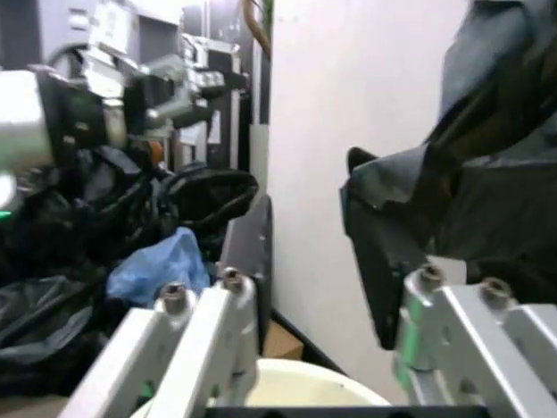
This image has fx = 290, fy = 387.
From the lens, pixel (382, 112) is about 56.1 cm away.
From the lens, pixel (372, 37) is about 57.5 cm away.
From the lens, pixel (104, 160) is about 85.6 cm away.
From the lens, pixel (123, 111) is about 29.8 cm away.
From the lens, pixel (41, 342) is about 61.1 cm away.
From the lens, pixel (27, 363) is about 58.2 cm away.
